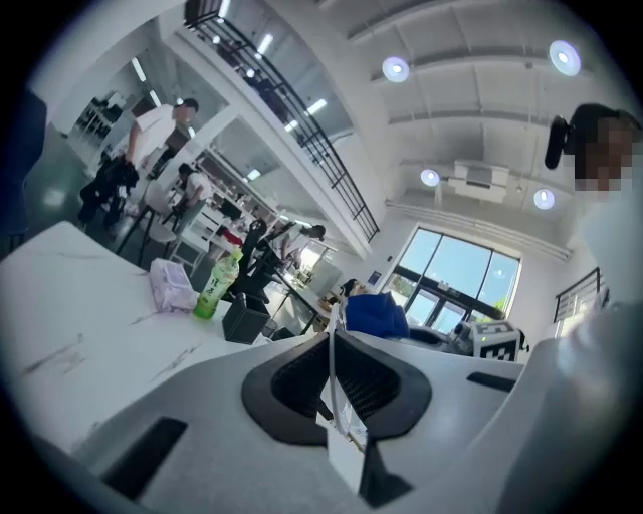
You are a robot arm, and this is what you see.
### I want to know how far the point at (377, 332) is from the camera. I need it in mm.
193 millimetres.

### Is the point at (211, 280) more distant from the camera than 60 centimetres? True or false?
False.

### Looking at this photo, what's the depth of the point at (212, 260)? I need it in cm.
254.6 centimetres.

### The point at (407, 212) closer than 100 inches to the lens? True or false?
False.

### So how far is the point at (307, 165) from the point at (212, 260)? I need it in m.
2.722 metres.

